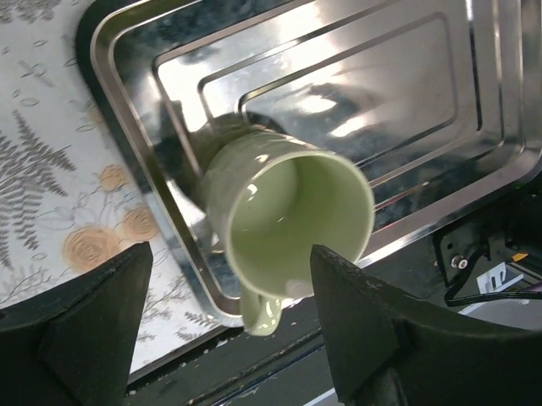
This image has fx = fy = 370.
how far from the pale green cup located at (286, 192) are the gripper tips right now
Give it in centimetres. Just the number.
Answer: 14.5
